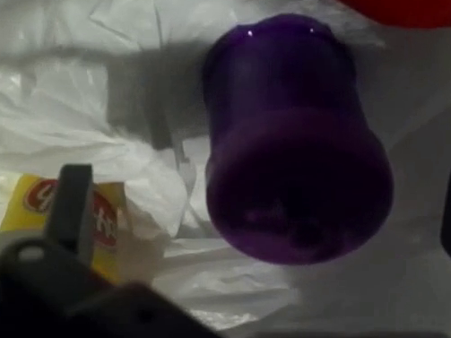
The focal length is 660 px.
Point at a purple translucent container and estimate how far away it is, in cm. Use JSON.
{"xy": [298, 164], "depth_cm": 15.6}
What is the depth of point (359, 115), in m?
0.170
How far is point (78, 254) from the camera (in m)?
0.127
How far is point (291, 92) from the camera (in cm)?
16.6
